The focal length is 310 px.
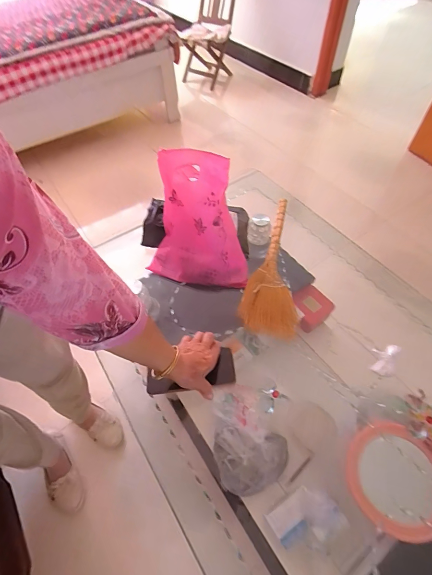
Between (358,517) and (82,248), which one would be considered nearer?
(82,248)

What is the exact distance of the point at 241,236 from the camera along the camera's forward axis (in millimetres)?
737

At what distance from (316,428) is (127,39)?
1.857 m

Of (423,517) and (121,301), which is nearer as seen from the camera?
(121,301)

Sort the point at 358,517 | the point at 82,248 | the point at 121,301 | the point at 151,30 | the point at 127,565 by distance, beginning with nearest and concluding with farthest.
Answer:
the point at 82,248, the point at 121,301, the point at 358,517, the point at 127,565, the point at 151,30

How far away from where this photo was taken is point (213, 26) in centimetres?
220.8

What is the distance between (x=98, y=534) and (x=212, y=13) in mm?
3031

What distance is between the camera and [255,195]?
0.875m

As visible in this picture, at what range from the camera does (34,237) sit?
0.734 feet

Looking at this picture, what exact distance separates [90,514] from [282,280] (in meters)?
0.831

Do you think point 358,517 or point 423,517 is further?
point 358,517

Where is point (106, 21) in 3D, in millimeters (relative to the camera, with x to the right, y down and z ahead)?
(-542, -1317, 1513)

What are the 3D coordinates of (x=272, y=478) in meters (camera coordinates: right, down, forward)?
(0.118, 0.398, 0.637)

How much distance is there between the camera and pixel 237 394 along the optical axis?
0.696 meters

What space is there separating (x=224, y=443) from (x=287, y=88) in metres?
2.222

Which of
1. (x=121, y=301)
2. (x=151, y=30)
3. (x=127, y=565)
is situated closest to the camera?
(x=121, y=301)

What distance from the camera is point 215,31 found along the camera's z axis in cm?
221.3

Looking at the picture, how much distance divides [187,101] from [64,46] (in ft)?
3.268

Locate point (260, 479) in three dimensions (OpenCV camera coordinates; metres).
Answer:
(0.092, 0.399, 0.635)

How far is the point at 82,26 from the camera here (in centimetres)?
147.2

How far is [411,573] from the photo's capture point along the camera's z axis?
0.543 m

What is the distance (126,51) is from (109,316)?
1717 mm

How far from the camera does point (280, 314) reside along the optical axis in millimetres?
620
